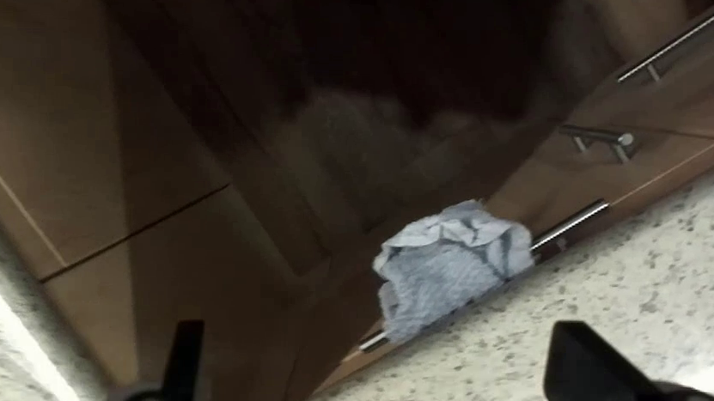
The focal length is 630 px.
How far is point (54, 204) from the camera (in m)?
0.600
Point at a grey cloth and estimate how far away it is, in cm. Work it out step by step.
Pixel: (460, 251)
Edges: (379, 298), (511, 221)
Size in the image = √((511 − 379)² + (298 − 221)²) = 153 px
Real size ≈ 12.4 cm
Distance from the camera = focal length × real size / size in the image = 630 × 12.4 / 153 = 51.1 cm
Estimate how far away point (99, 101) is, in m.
0.846
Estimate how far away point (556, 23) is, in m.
1.090
